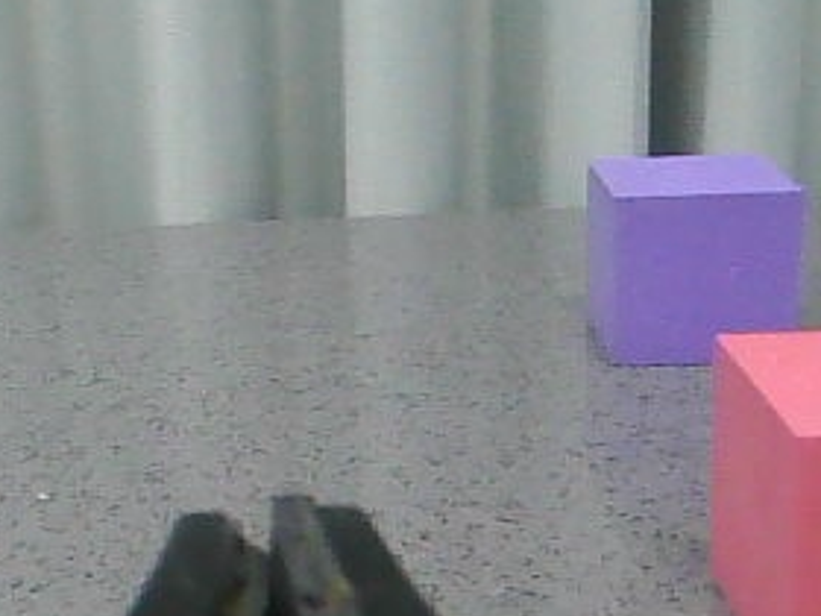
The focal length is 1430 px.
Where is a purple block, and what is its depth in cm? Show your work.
Location: (693, 239)
Edge pixels: (696, 156), (696, 362)
Apparent size = 362 - 156 = 206 px
Actual size ≈ 7.3 cm
Depth = focal length · actual size / apparent size = 1430 · 7.3 / 206 = 50.7 cm
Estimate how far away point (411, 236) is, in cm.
67.0
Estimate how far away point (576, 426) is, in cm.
44.3
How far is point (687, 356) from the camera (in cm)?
48.8
